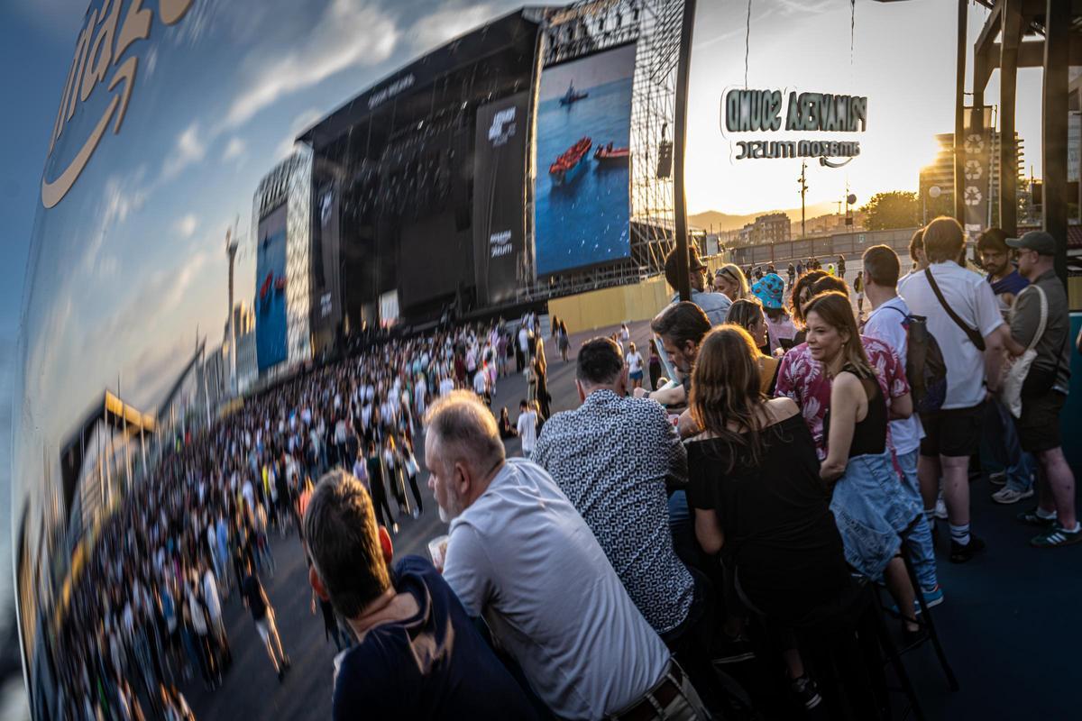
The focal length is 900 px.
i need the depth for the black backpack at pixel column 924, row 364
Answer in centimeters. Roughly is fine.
Approx. 388cm.
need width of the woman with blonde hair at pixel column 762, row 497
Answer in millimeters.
Approx. 387mm.
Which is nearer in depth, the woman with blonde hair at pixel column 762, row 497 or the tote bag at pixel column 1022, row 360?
The woman with blonde hair.
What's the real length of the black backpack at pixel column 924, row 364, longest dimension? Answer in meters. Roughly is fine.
Approx. 0.43m.
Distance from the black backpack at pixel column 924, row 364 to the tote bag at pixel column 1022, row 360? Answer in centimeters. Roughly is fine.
Approx. 82cm.
